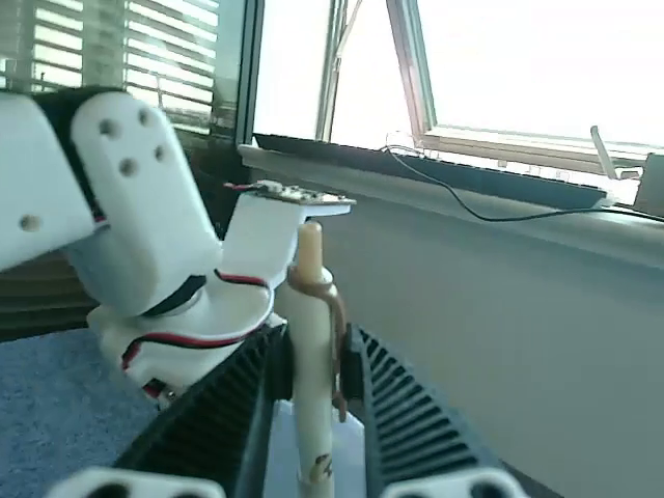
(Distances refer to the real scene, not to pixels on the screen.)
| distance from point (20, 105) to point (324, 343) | 9.0 centimeters |
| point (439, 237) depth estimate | 51.9 centimeters |
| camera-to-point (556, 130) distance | 83.2 centimeters |
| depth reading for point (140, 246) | 13.9 centimeters |
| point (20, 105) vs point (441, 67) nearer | point (20, 105) |
